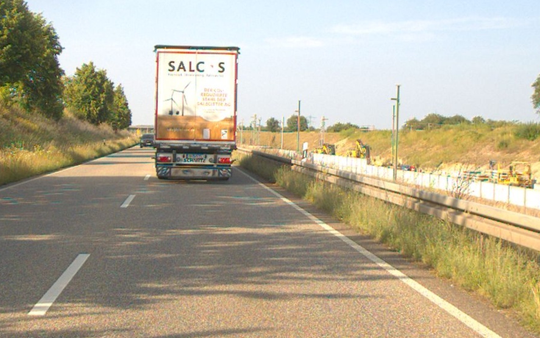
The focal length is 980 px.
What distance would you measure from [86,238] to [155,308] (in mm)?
5758

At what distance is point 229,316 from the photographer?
831cm

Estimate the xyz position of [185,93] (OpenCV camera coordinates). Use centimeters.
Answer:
(-251, -213, 2922)

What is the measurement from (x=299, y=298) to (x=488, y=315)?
5.78 ft

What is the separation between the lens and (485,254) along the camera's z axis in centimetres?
1103

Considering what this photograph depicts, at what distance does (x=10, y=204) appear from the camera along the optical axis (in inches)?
823

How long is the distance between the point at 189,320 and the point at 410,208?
24.8 feet

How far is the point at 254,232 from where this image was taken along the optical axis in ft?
51.0

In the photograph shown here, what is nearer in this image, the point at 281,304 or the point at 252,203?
the point at 281,304

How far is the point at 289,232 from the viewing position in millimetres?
15698

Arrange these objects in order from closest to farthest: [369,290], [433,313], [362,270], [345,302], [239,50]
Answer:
[433,313]
[345,302]
[369,290]
[362,270]
[239,50]

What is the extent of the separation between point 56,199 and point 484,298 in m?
14.5

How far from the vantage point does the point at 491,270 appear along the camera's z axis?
1006 cm

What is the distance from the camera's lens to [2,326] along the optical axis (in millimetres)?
7665

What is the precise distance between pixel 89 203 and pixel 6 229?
19.1ft

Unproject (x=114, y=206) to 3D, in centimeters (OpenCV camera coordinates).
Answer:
(-323, 74, 2030)

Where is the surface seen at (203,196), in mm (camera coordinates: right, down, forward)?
(-1657, 647, 24244)

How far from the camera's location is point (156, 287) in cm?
982

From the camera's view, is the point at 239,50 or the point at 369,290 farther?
the point at 239,50

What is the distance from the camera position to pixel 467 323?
824 centimetres

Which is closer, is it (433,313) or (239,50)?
(433,313)

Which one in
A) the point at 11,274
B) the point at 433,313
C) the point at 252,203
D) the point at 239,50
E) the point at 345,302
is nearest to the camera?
the point at 433,313

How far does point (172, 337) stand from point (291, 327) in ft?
3.34
